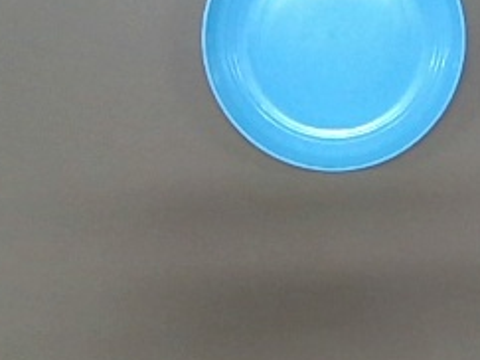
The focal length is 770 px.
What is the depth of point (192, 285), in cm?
63.2
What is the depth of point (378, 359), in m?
0.641
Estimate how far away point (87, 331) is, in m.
0.640
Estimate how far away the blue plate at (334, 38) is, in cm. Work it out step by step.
Physical size ≈ 19.9 cm
Edges: (204, 6), (463, 71)
Size in pixels = √((463 − 204)² + (71 − 6)²) = 267 px
Distance = focal length × physical size ÷ size in pixels = 770 × 19.9 ÷ 267 = 57.4 cm
